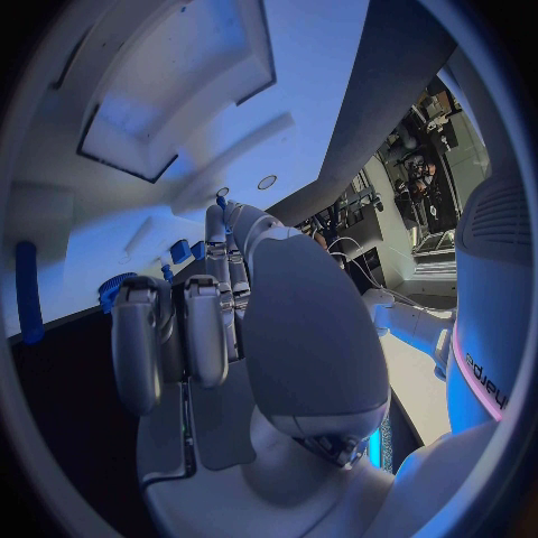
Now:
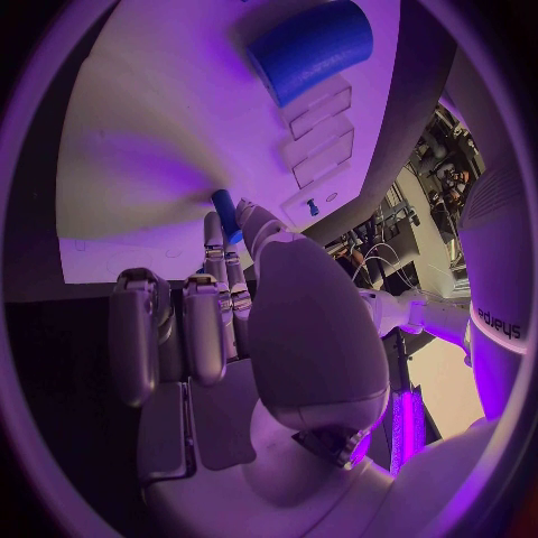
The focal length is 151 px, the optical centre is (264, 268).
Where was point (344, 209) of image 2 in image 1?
[298, 195]
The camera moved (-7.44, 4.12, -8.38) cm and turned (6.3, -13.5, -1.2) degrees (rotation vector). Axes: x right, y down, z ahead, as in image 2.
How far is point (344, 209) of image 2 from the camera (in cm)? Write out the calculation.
Same point in image 1: (298, 195)
Lens distortion: too large to triangulate
Estimated depth ≈ 35.0 cm
